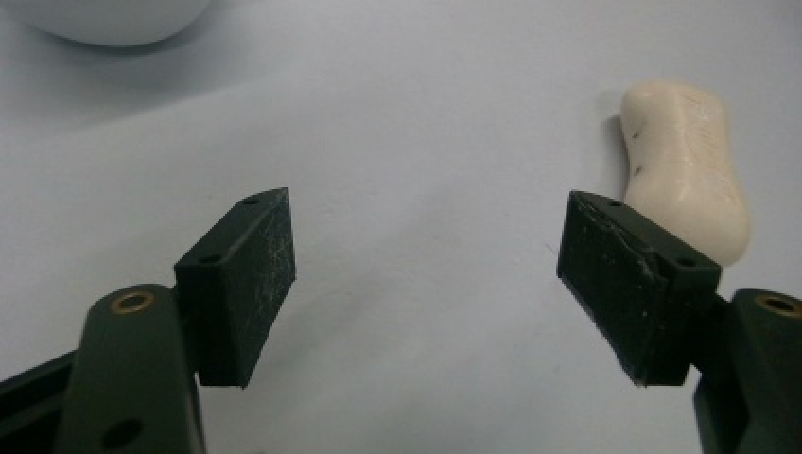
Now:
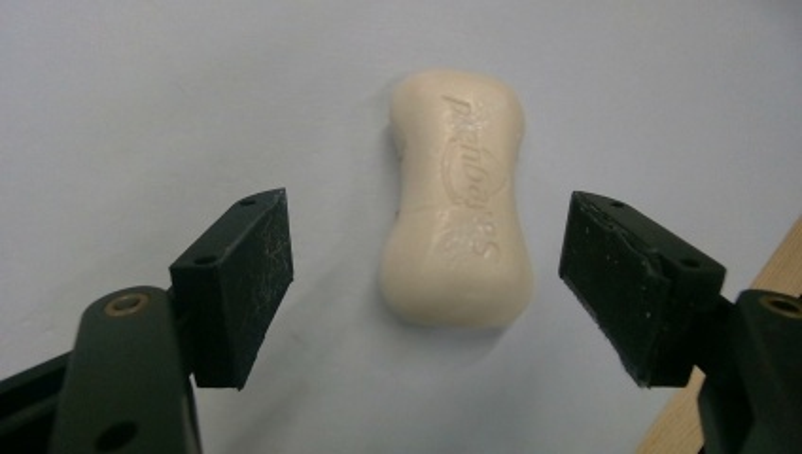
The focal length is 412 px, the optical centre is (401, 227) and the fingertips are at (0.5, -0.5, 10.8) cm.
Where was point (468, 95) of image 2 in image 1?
[697, 97]
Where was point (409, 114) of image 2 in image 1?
[651, 102]
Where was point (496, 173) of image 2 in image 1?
[723, 150]
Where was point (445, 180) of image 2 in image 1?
[689, 146]
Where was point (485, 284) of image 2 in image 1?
[728, 219]
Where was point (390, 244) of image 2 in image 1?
[640, 186]
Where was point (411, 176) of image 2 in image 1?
[655, 143]
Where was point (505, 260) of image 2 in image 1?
[740, 207]
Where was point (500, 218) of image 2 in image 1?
[731, 179]
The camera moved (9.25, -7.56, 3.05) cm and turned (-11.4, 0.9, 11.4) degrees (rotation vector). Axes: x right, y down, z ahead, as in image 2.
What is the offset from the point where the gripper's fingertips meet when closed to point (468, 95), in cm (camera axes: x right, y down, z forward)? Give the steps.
In image 1: (697, 97)
Lens distortion: small
Corrected for the turn = (697, 97) rotated by (11.4, -0.9, -11.4) degrees = (675, -61)
Disparity in x = 675 - 468 = 207 px
Pixels from centre = 675 - 401 = 274 px
Depth = (focal length * move right - pixels from centre * move ahead) / disparity = (412 * 9.25 - 274 * 3.05) / 207 = (3811 - 835.7) / 207 = 2975.3 / 207 = 14.4 cm
Right of the camera = (x - centre x) * depth / focal length = (468 - 401) * 14.4 / 412 = 2.3 cm
Down from the camera = (y - centre y) * depth / focal length = (95 - 227) * 14.4 / 412 = -4.6 cm
From the fingertips = (right, down, depth) - fingertips = (2.3, -4.6, 14.4) - (0.5, -0.5, 10.8) = (1.8, -4.1, 3.6) cm
Would the fingertips close on that exact spot? no
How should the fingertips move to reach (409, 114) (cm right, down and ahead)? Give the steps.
In image 1: (651, 102)
Lens distortion: small
Corrected for the turn = (651, 102) rotated by (11.4, -0.9, -11.4) degrees = (626, -45)
Disparity in x = 626 - 409 = 217 px
Pixels from centre = 626 - 401 = 225 px
Depth = (focal length * move right - pixels from centre * move ahead) / disparity = (412 * 9.25 - 225 * 3.05) / 217 = (3811 - 686.25) / 217 = 3124.75 / 217 = 14.4 cm
Right of the camera = (x - centre x) * depth / focal length = (409 - 401) * 14.4 / 412 = 0.3 cm
Down from the camera = (y - centre y) * depth / focal length = (114 - 227) * 14.4 / 412 = -3.9 cm
From the fingertips = (right, down, depth) - fingertips = (0.3, -3.9, 14.4) - (0.5, -0.5, 10.8) = (-0.2, -3.4, 3.6) cm
Would the fingertips close on that exact spot? no
